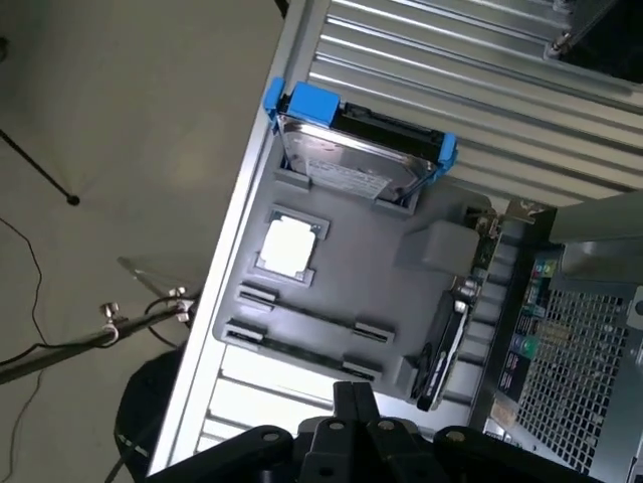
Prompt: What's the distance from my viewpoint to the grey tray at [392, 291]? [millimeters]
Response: Roughly 371 millimeters.

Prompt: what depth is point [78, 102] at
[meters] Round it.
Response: Roughly 1.26 meters from the viewpoint.

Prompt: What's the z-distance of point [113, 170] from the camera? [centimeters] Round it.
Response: Approximately 124 centimeters.

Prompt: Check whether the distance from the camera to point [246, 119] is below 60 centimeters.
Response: no

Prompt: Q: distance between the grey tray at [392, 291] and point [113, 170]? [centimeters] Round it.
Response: Around 117 centimeters, point to point.

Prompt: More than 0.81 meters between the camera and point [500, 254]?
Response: no

